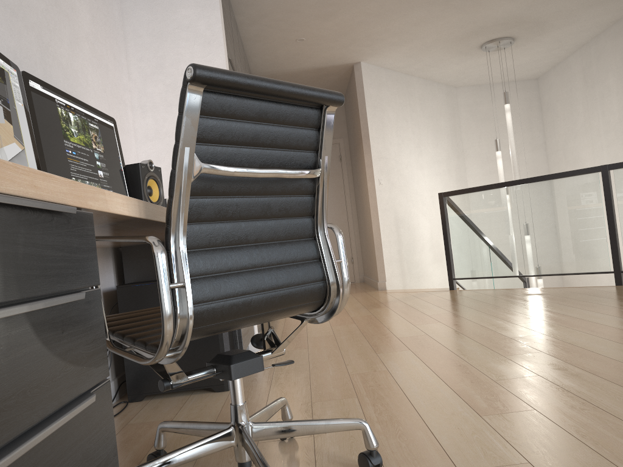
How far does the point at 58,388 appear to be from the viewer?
2.35ft

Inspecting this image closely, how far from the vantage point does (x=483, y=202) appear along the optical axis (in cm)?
522

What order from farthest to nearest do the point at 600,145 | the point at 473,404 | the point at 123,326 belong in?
the point at 600,145
the point at 473,404
the point at 123,326

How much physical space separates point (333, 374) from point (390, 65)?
5.01m

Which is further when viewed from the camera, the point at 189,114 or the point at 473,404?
the point at 473,404

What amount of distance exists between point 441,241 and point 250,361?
619 cm

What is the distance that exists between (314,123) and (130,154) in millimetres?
2089

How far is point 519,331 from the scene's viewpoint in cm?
302

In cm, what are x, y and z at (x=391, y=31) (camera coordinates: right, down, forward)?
(82, -207, 553)

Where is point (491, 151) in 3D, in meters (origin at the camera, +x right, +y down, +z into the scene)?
(2.65, -1.21, 7.96)

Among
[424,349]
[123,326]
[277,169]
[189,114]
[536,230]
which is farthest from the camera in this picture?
[536,230]

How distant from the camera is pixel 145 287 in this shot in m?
2.43

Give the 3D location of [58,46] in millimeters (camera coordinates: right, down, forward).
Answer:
(-1081, -798, 2301)

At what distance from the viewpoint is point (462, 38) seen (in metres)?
5.94

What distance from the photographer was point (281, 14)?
4841mm

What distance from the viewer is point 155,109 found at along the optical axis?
10.8 feet

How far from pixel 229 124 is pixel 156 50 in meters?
2.42

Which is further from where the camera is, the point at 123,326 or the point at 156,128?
the point at 156,128

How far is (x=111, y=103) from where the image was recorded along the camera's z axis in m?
2.92

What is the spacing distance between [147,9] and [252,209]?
8.43 ft

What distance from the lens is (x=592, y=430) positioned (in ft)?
5.00

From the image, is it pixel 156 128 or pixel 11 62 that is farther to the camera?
pixel 156 128

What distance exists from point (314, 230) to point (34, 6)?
61.1 inches
